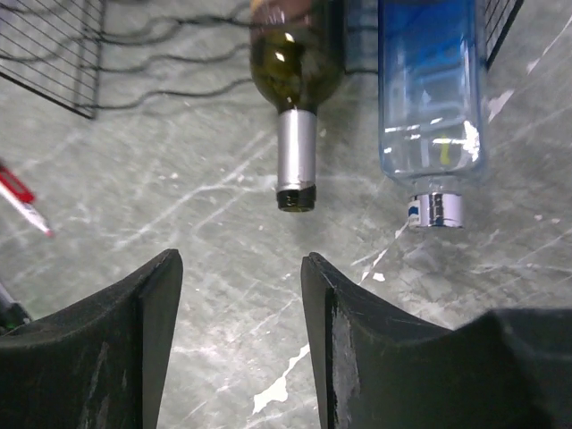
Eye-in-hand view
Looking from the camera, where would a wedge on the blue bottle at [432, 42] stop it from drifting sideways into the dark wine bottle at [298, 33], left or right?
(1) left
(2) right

(1) left

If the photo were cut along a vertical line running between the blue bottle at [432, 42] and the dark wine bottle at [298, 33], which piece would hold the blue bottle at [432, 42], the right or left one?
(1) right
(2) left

(1) right

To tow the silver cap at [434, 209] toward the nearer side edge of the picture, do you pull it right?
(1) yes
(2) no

(1) yes

